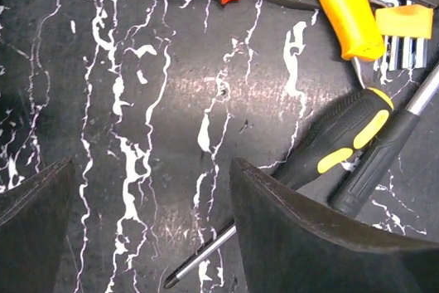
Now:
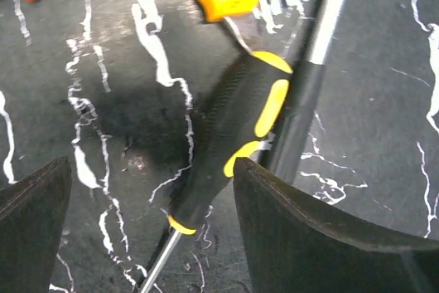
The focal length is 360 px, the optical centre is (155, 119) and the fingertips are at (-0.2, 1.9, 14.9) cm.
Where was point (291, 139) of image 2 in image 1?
[375, 165]
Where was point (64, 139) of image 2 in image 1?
[199, 106]
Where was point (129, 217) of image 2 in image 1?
[222, 184]
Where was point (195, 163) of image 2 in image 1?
[293, 156]
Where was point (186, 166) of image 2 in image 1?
[282, 160]
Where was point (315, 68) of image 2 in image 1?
[411, 116]
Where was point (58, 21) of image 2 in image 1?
[231, 24]
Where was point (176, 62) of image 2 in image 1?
[303, 81]
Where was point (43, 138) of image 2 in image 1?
[184, 100]
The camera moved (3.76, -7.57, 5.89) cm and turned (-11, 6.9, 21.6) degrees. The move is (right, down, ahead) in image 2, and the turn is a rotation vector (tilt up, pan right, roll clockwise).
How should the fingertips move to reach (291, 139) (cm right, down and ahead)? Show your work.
Match in image 1: (375, 165)
Lens distortion: small
Corrected for the turn = (375, 165) rotated by (11, -6.9, -21.6) degrees = (312, 24)
Disparity in y = 24 - 139 = -115 px
Pixels from centre = 24 - 119 = -95 px
Depth = (focal length * move down - pixels from centre * move ahead) / disparity = (360 * (-7.57) - (-95) * 5.89) / (-115) = (-2725.2 - (-559.55)) / (-115) = -2165.65 / (-115) = 18.8 cm
Right of the camera = (x - centre x) * depth / focal length = (291 - 155) * 18.8 / 360 = 7.1 cm
Down from the camera = (y - centre y) * depth / focal length = (139 - 119) * 18.8 / 360 = 1.0 cm
Offset = (right, down, depth) - fingertips = (7.1, 1.0, 18.8) - (-0.2, 1.9, 14.9) = (7.3, -0.9, 3.9) cm
Would closing now pinch that exact spot? no
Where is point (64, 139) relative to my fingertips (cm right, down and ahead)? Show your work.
Match in image 1: (199, 106)
Lens distortion: small
Corrected for the turn = (199, 106) rotated by (11, -6.9, -21.6) degrees = (136, 30)
Disparity in y = 30 - 139 = -109 px
Pixels from centre = 30 - 119 = -89 px
Depth = (focal length * move down - pixels from centre * move ahead) / disparity = (360 * (-7.57) - (-89) * 5.89) / (-109) = (-2725.2 - (-524.21)) / (-109) = -2200.99 / (-109) = 20.2 cm
Right of the camera = (x - centre x) * depth / focal length = (64 - 155) * 20.2 / 360 = -5.1 cm
Down from the camera = (y - centre y) * depth / focal length = (139 - 119) * 20.2 / 360 = 1.1 cm
Offset = (right, down, depth) - fingertips = (-5.1, 1.1, 20.2) - (-0.2, 1.9, 14.9) = (-4.9, -0.8, 5.3) cm
Would closing now pinch that exact spot? no
